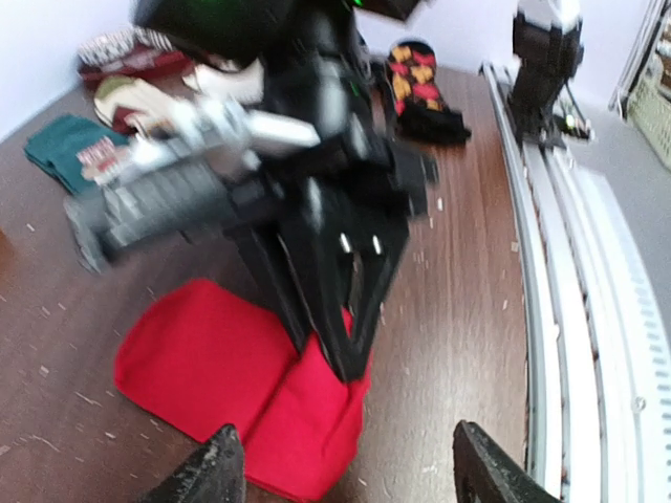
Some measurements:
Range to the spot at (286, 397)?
roughly 0.142 m
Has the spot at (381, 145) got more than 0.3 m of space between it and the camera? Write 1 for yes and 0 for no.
0
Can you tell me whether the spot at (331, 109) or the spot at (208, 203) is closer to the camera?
the spot at (208, 203)
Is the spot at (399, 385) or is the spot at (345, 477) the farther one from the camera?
the spot at (399, 385)
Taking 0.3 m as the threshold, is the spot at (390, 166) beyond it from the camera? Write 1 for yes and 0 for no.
0
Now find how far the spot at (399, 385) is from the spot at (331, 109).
roughly 0.141 m
